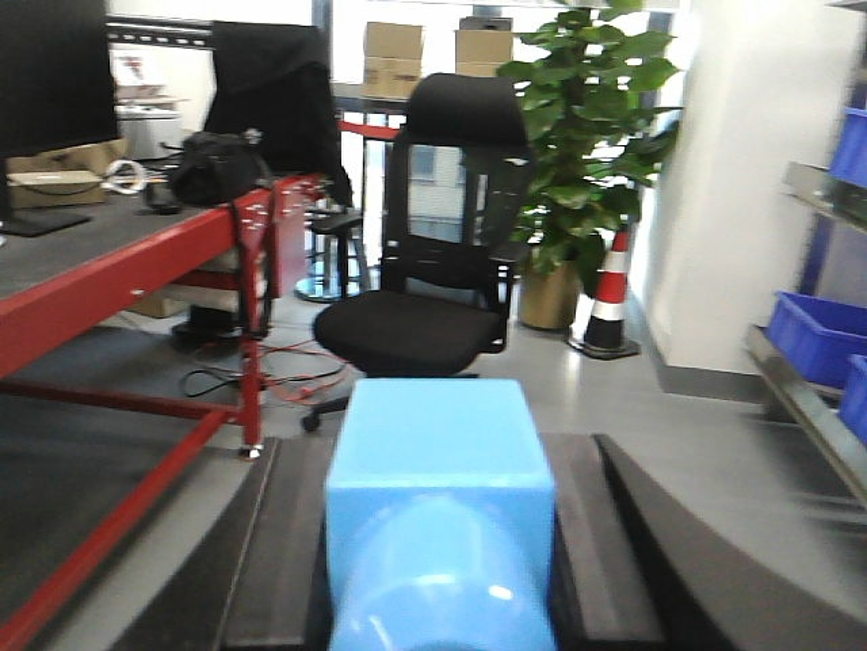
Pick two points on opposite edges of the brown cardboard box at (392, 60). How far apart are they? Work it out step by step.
Physical size ≈ 23.4 cm
Opposite edges: (366, 59), (420, 62)
Size in pixels = √((420 - 366)² + (62 - 59)²) = 54 px
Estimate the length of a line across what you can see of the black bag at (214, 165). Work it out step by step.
Physical size ≈ 17.1 cm
Opposite edges: (199, 132), (229, 199)
Size in pixels = √((229 - 199)² + (199 - 132)²) = 73 px
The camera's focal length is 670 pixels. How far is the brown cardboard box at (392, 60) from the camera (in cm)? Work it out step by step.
Distance = focal length × physical size / size in pixels = 670 × 23.4 / 54 = 290.3 cm
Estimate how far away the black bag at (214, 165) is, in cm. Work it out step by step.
Distance = focal length × physical size / size in pixels = 670 × 17.1 / 73 = 156.9 cm
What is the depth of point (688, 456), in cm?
205.8
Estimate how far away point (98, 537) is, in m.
1.439
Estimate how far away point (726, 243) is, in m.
2.196
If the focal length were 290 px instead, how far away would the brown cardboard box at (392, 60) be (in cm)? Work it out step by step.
Distance = focal length × physical size / size in pixels = 290 × 23.4 / 54 = 125.7 cm
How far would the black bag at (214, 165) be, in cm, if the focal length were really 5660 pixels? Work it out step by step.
Distance = focal length × physical size / size in pixels = 5660 × 17.1 / 73 = 1325.8 cm
